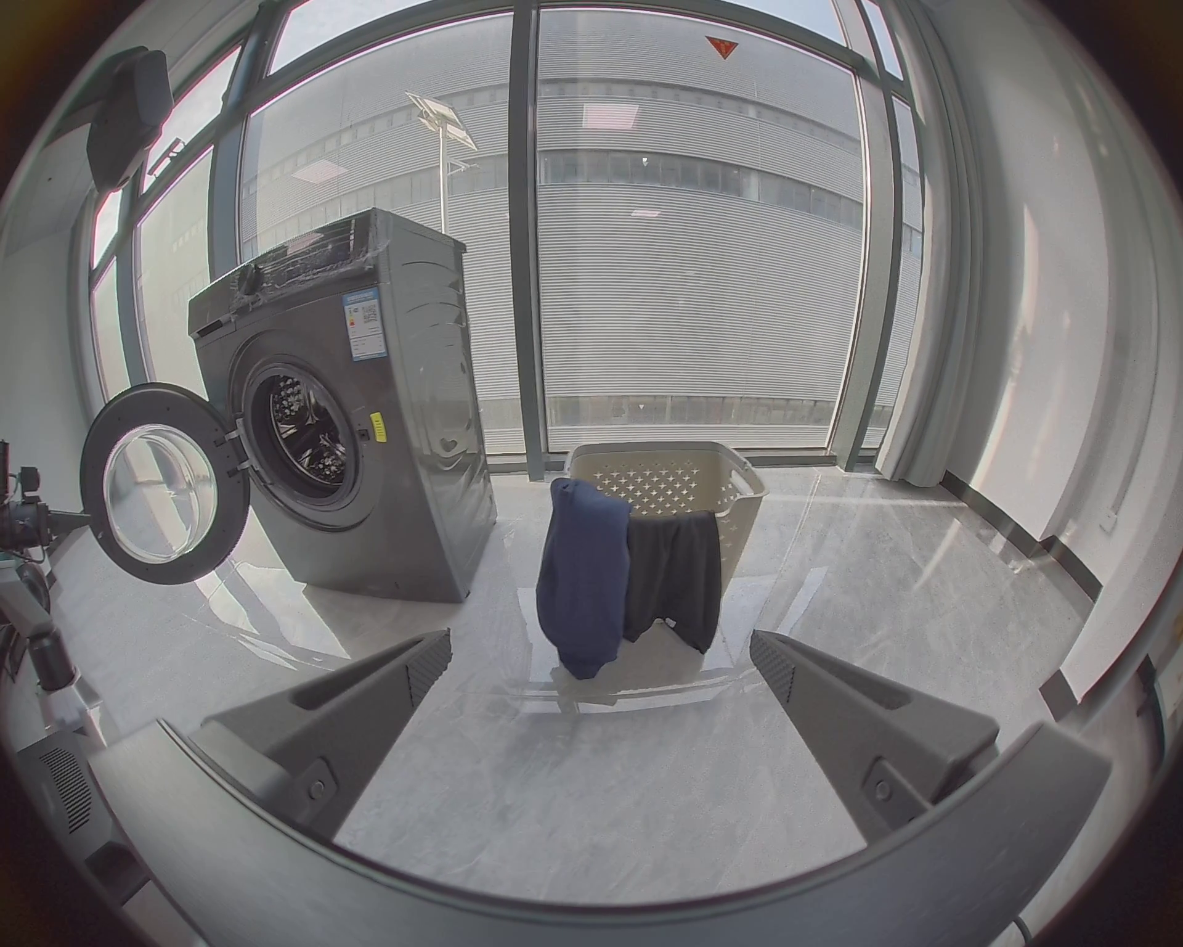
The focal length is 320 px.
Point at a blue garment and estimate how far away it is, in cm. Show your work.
Pixel: (585, 553)
Edges: (539, 575), (627, 584)
Apparent size = √((627 − 539)² + (584 − 575)²) = 88 px
Actual size ≈ 15.2 cm
Depth = focal length × actual size ÷ apparent size = 320 × 15.2 ÷ 88 = 55.3 cm
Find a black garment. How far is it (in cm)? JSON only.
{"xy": [675, 570], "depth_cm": 55.0}
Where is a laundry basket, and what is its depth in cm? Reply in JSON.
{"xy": [663, 478], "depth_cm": 78.1}
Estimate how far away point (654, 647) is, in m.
0.644
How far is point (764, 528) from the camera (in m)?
0.997
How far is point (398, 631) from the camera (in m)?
0.658
